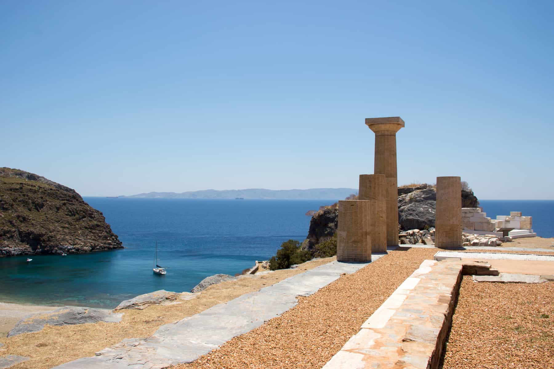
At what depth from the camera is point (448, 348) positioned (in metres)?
5.31

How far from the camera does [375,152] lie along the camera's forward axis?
54.6 ft

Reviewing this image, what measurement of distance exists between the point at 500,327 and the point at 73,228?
226ft

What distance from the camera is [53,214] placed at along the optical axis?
6359 centimetres

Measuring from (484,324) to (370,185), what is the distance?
30.2 ft

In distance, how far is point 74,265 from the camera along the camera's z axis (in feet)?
168

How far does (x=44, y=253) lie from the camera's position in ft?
190

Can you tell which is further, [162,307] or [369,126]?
[369,126]

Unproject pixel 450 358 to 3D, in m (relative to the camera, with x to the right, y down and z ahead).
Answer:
(2.08, 2.09, 4.98)

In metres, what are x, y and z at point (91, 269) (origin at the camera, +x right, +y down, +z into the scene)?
(-21.76, 10.02, 48.62)

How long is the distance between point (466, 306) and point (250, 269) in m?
24.6

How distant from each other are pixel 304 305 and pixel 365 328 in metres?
2.55

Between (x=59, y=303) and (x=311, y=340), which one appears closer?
(x=311, y=340)

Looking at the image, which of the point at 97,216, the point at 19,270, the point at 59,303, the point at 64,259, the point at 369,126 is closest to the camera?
the point at 369,126

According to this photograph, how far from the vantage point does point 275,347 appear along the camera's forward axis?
526 centimetres

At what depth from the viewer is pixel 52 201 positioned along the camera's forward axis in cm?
6600

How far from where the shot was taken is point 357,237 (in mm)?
13008

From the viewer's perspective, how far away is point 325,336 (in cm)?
566

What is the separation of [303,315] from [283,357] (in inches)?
76.9

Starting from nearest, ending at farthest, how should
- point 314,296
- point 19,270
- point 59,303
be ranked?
point 314,296 < point 59,303 < point 19,270

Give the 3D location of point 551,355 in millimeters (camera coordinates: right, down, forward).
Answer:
(3327, 2073, 5023)

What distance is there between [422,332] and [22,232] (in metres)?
65.9

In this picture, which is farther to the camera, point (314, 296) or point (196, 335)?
point (314, 296)
